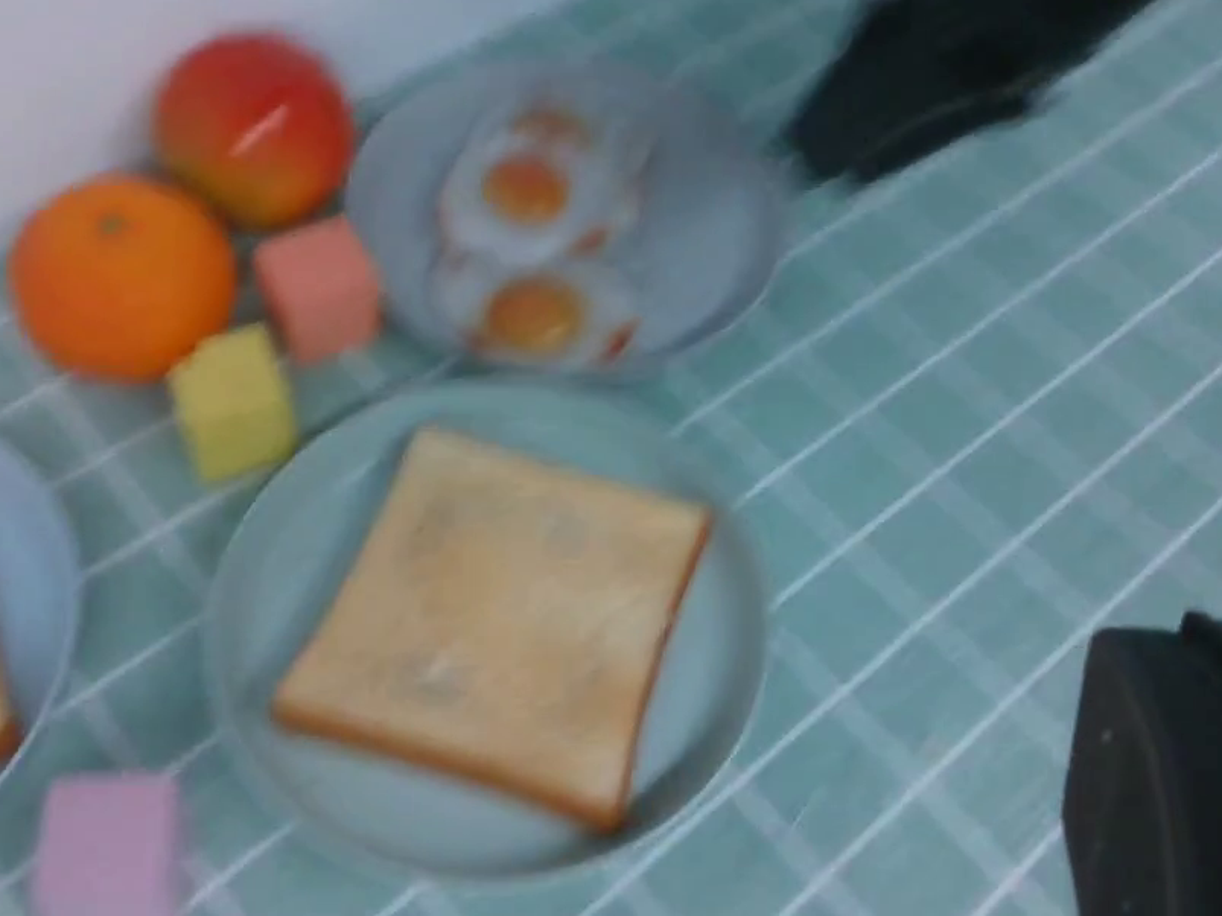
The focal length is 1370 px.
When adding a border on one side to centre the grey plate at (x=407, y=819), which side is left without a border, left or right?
Right.

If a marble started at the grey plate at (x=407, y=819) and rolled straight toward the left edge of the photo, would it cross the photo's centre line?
No.

